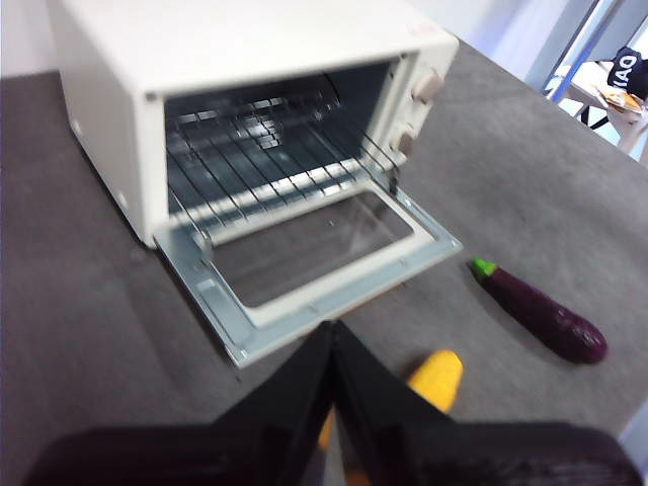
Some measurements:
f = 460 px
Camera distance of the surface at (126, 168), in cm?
40.1 cm
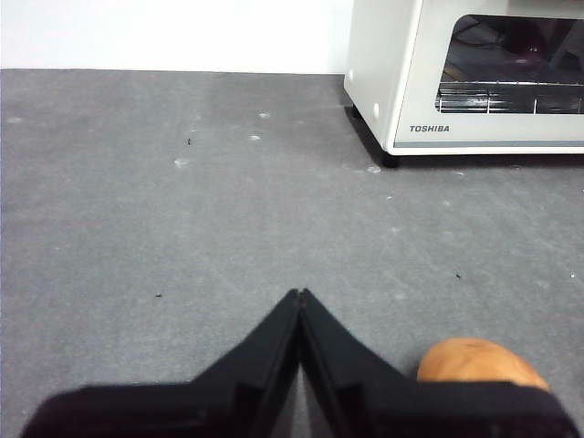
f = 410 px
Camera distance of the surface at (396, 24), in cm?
38.6 cm
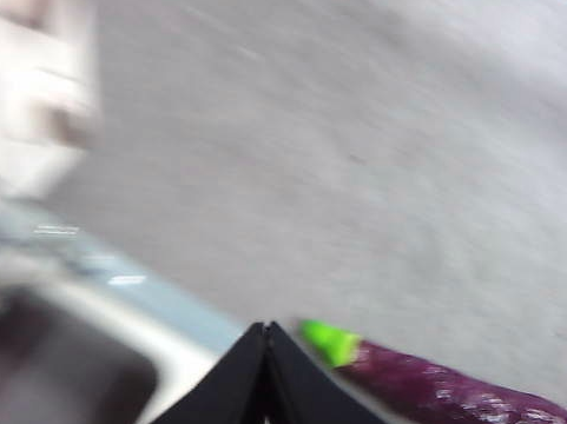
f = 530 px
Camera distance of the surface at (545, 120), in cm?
50.2 cm
